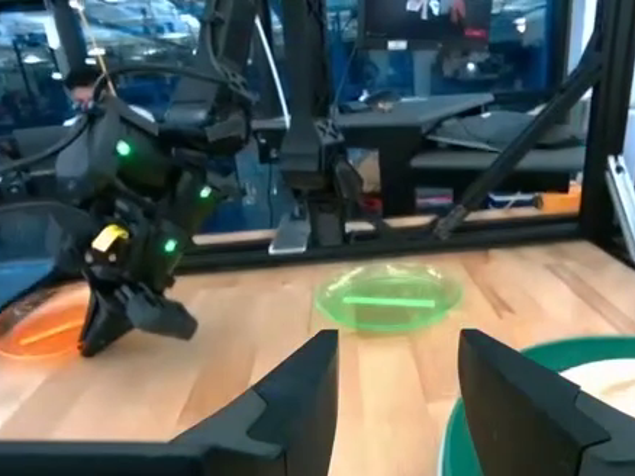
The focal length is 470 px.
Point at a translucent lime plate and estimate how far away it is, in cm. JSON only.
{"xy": [393, 296], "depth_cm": 51.6}
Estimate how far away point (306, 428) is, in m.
0.069
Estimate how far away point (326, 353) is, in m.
0.090
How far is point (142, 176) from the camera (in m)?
0.382
